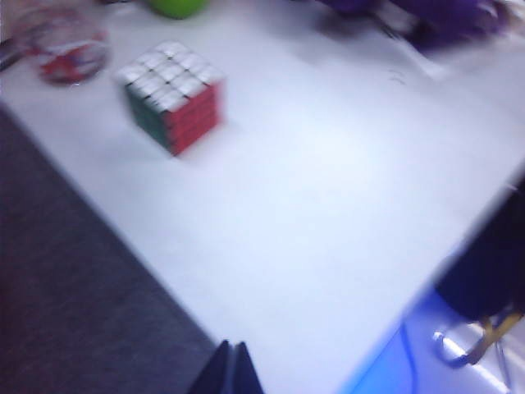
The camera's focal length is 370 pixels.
Q: fingertip offset to the cube at x=172, y=86 in gripper frame? A rough figure will do.

The move is 2 inches left, 1 inch up and 8 inches forward.

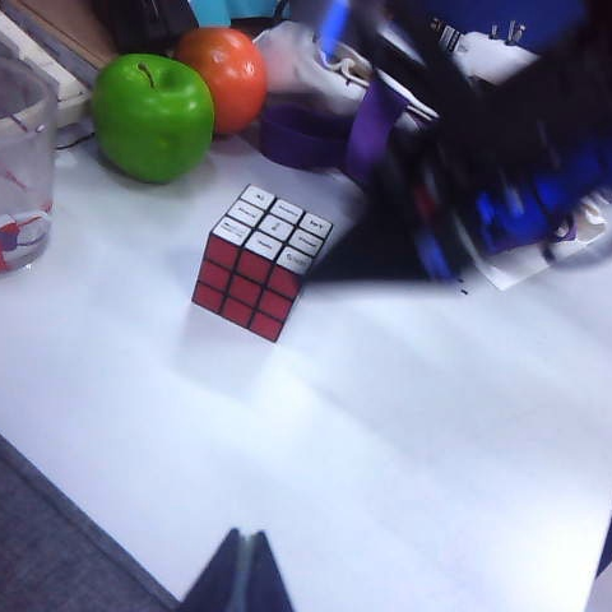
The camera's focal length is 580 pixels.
Q: fingertip offset to the apple at x=152, y=102 in gripper frame? A rough figure will do.

The move is 3 inches left, 1 inch up and 12 inches forward.

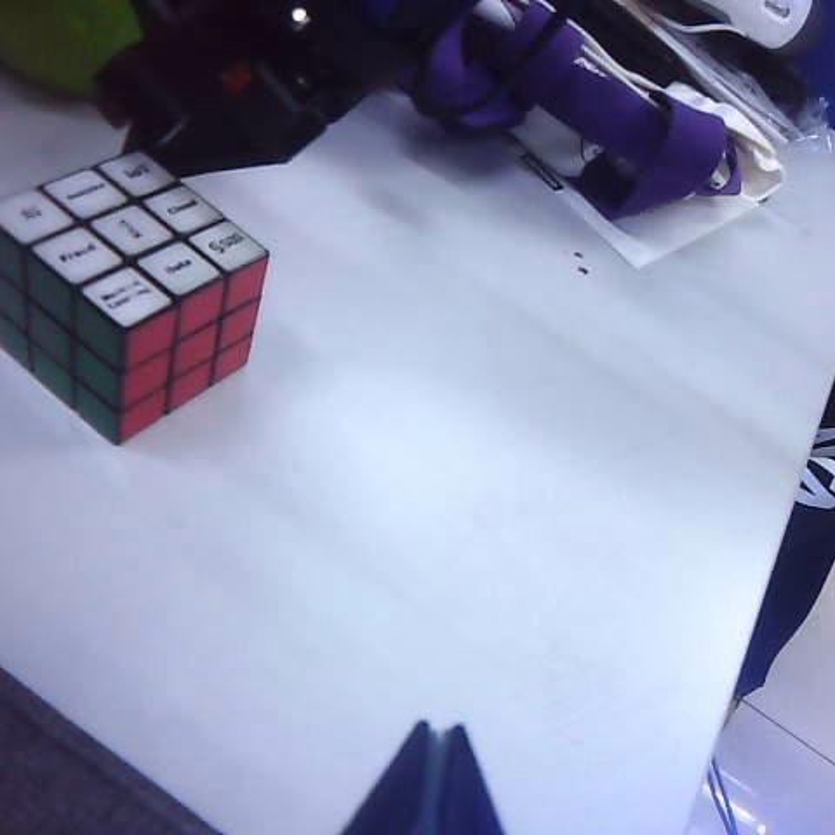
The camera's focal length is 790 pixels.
Q: fingertip offset to the cube at x=124, y=286 in gripper frame? A rough figure will do.

The move is 4 inches left, 0 inches up and 6 inches forward.

